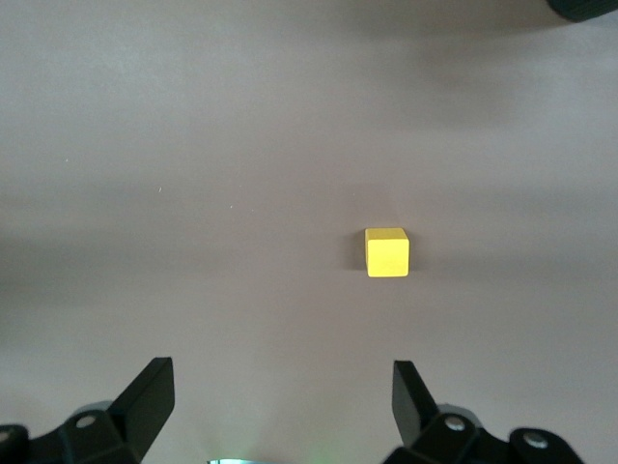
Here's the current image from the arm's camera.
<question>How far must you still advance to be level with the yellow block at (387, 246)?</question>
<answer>29.5 centimeters</answer>
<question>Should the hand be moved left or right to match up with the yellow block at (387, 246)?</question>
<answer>Right</answer>
